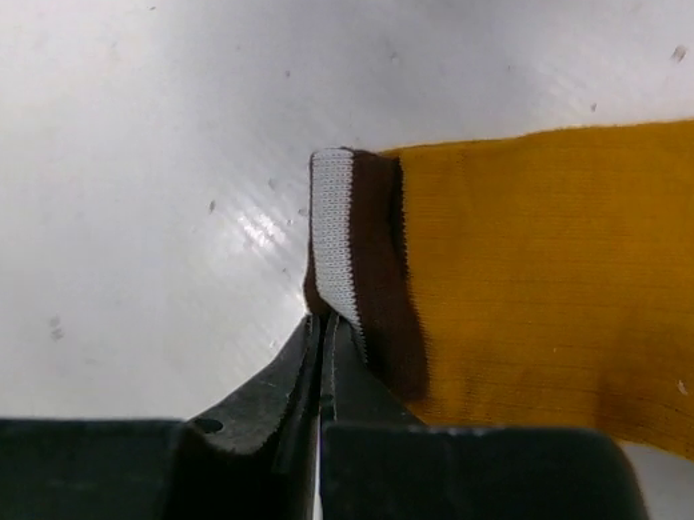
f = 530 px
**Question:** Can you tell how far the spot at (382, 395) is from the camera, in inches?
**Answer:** 3.5 inches

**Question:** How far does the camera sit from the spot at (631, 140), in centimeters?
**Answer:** 13.1 centimeters

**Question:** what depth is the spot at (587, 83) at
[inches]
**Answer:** 5.4 inches

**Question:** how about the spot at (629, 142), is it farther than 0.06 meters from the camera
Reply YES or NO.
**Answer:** YES

